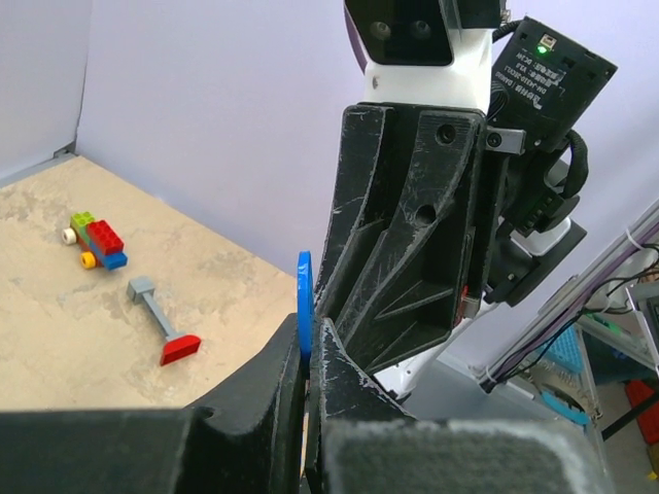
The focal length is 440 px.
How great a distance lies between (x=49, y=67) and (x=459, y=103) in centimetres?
88.1

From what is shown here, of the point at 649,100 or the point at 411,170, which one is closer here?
the point at 411,170

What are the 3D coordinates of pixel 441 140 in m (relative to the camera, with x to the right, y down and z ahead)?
(0.044, -0.042, 0.174)

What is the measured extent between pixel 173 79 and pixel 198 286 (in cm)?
39.8

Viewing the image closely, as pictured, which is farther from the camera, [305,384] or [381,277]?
[381,277]

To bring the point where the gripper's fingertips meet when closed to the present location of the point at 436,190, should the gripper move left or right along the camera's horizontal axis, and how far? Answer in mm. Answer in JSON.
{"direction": "right", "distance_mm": 48}

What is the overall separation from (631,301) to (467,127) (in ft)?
2.13

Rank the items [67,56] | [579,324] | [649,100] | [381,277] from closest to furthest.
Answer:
1. [381,277]
2. [649,100]
3. [67,56]
4. [579,324]

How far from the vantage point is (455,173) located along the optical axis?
16.8 cm

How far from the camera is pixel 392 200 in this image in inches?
7.56

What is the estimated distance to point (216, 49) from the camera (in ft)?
2.60

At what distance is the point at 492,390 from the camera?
929 mm

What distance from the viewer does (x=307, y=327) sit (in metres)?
0.12

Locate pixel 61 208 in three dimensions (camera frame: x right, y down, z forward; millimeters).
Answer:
(-501, -72, 825)

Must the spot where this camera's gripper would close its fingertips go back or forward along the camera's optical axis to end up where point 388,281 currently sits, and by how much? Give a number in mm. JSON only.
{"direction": "forward", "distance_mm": 19}

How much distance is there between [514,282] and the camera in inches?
20.57

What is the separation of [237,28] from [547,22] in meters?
0.49

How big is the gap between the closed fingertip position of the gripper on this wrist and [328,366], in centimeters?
5.0

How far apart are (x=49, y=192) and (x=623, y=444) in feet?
9.09

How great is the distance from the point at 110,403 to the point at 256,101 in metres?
0.55

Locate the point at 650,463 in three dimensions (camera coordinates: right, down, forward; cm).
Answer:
(167.0, 112.8, 225.1)

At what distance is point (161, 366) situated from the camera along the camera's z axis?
672 mm

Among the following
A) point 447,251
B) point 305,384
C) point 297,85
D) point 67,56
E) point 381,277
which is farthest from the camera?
point 67,56

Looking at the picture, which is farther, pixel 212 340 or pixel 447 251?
pixel 212 340

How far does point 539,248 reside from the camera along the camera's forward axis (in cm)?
49.8

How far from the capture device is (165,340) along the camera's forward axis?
2.326 feet

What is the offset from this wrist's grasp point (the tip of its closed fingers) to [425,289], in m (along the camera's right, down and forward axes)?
(0.048, -0.007, 0.043)
